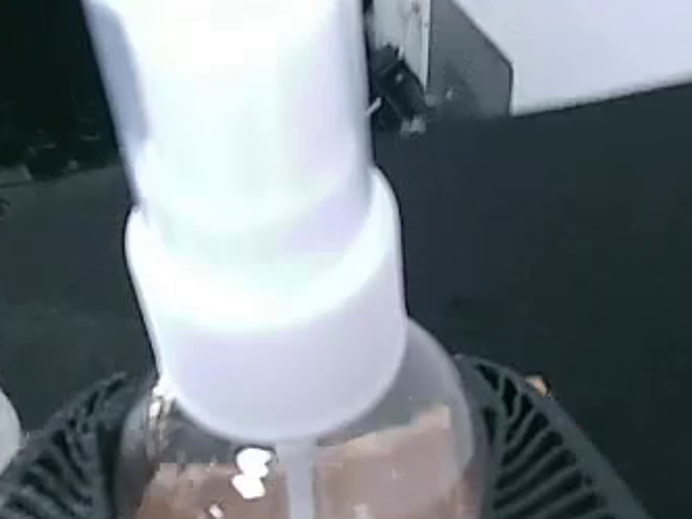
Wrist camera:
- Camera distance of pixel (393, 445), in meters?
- About 0.106 m.
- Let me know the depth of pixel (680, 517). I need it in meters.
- About 0.248 m.
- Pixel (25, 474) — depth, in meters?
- About 0.106 m.
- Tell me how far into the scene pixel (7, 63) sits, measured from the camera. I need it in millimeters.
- About 1229 mm.
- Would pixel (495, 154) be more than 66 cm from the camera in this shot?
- No.
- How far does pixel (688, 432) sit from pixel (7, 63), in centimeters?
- About 114.0 cm.
